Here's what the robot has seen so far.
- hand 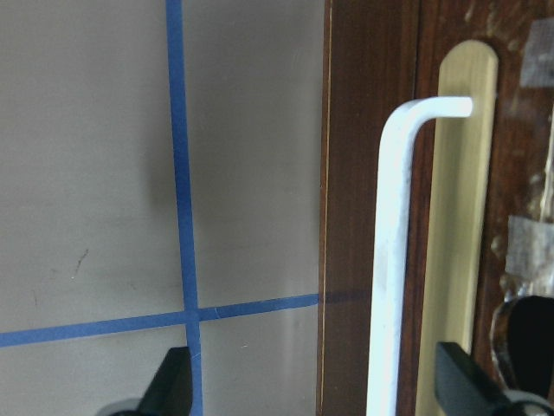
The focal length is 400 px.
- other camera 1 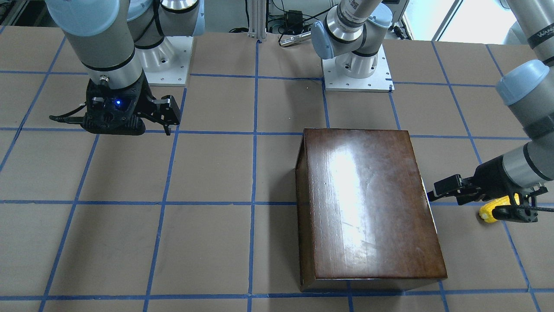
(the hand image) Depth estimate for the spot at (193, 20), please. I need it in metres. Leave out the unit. 0.261
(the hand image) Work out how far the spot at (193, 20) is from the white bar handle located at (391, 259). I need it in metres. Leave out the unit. 0.202
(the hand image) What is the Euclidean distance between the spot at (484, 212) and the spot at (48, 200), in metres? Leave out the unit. 0.249
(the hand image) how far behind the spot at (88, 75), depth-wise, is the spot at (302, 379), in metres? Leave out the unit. 0.085
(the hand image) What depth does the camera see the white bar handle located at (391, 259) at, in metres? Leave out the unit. 0.159
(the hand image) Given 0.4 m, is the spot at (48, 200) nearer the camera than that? Yes.
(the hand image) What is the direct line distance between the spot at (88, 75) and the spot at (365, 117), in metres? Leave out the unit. 0.173
